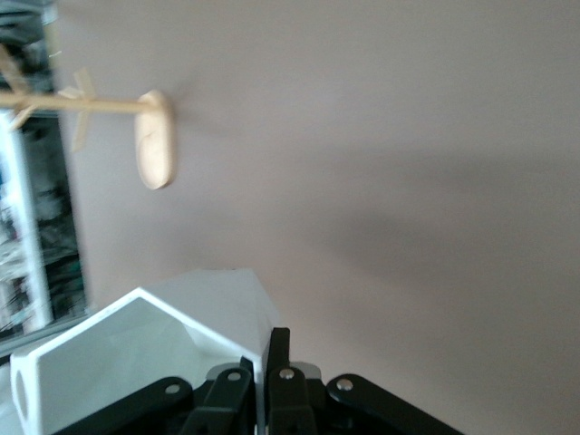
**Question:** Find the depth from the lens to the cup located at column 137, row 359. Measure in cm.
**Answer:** Approx. 16.8 centimeters.

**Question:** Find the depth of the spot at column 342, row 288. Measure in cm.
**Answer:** Approx. 52.2 centimeters.

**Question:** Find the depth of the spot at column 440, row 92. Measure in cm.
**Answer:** Approx. 37.4 centimeters.

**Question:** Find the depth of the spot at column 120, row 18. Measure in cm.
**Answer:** Approx. 85.8 centimeters.

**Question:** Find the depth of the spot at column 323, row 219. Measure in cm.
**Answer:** Approx. 52.3 centimeters.

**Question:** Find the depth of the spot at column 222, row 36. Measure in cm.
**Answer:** Approx. 60.4 centimeters.

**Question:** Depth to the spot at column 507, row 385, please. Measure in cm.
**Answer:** Approx. 38.2 centimeters.

